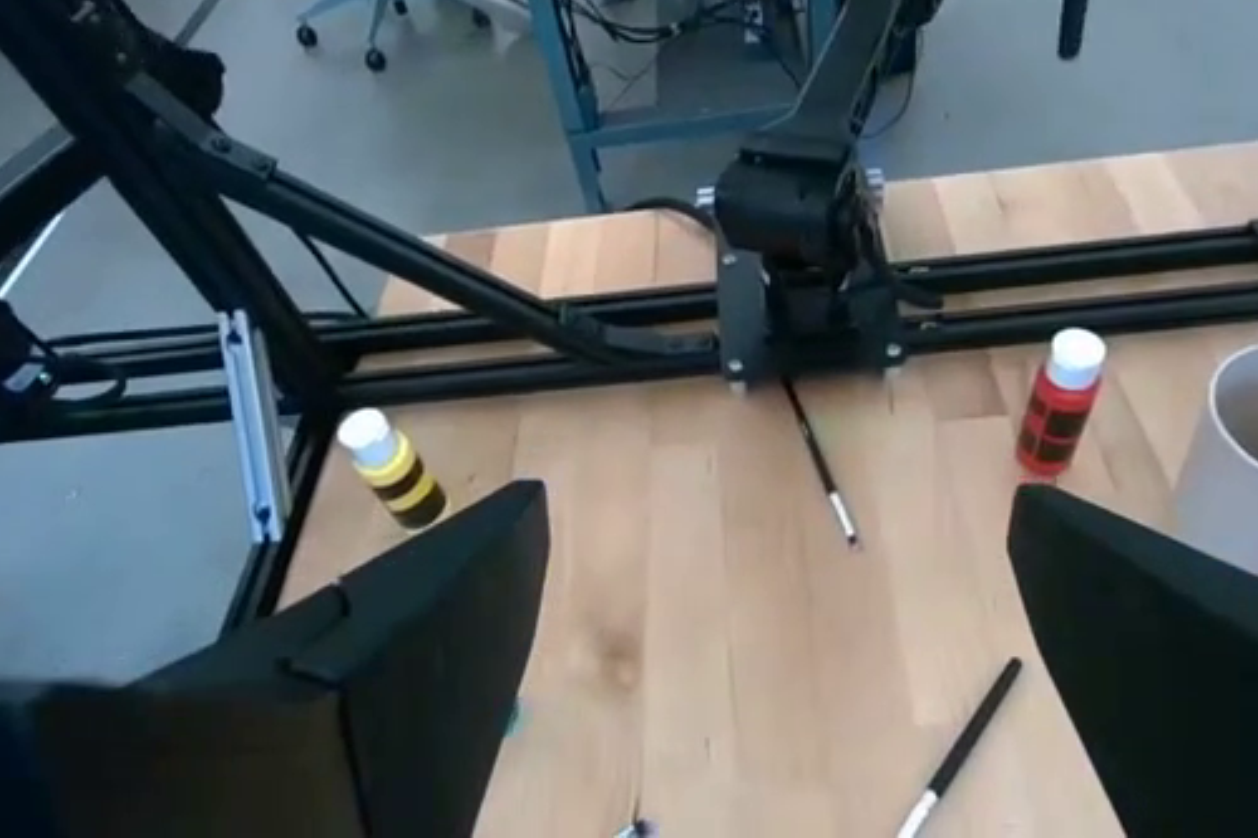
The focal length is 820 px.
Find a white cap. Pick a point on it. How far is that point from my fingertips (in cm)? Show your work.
Where the fingertips would meet: pixel (789, 519), depth ≈ 10.9 cm
White cap: pixel (366, 434), depth ≈ 45.9 cm
Forward = object depth − fingertip depth = 45.9 − 10.9 = 35.0 cm
Right of the fingertips ≈ -20.4 cm
Down from the fingertips ≈ 1.2 cm
Straight-line distance = √(forward² + right² + down²) = √(35.0² + (-20.4)² + 1.2²) = 40.5 cm
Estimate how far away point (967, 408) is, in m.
0.538
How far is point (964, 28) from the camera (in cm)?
243.3
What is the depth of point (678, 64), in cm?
200.8
